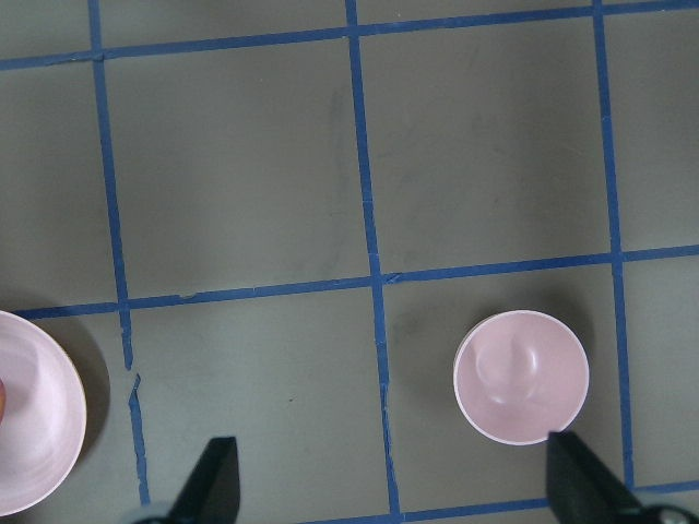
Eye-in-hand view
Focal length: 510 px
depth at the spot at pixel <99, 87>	18.8 in
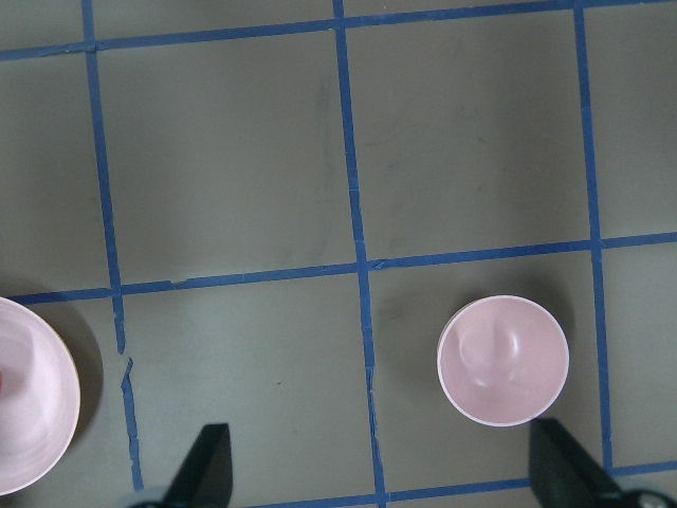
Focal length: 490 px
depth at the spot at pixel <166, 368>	19.3 in
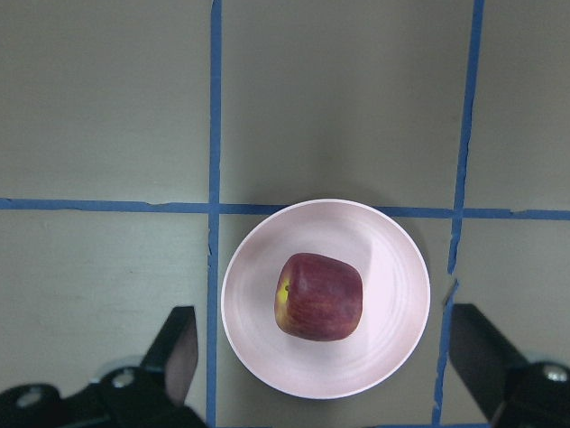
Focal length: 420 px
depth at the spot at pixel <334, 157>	16.0 in
